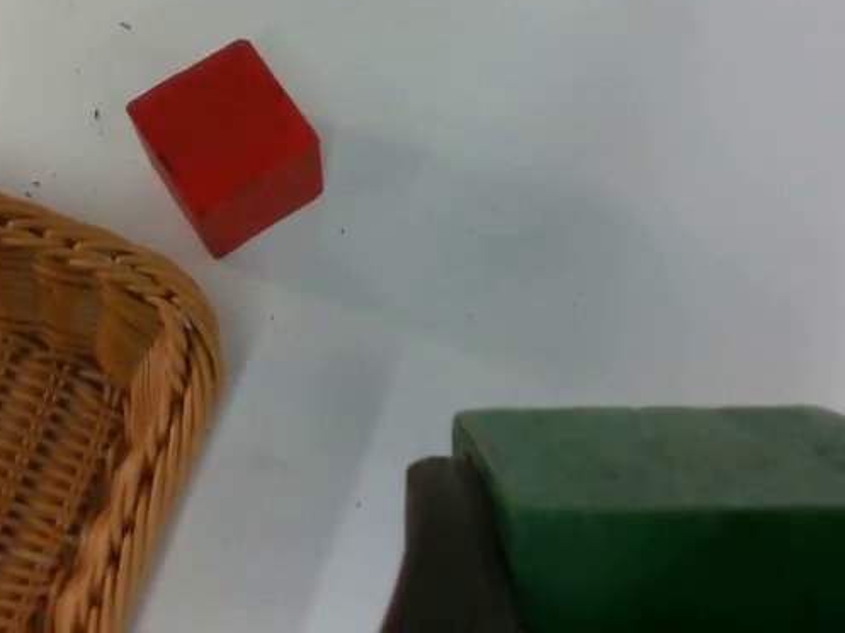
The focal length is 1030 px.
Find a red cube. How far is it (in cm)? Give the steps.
Position in the image: (235, 152)
Endpoints: (184, 70), (278, 218)
Apparent span = √((278 − 184)² + (218 − 70)²) = 175 px
Real span ≈ 6.3 cm
Distance from the camera = focal length × real span / apparent span = 1030 × 6.3 / 175 = 37.1 cm
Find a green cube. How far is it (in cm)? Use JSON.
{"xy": [692, 521], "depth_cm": 9.1}
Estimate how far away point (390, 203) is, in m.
0.39
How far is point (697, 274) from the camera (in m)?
0.37
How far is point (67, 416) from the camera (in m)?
0.35
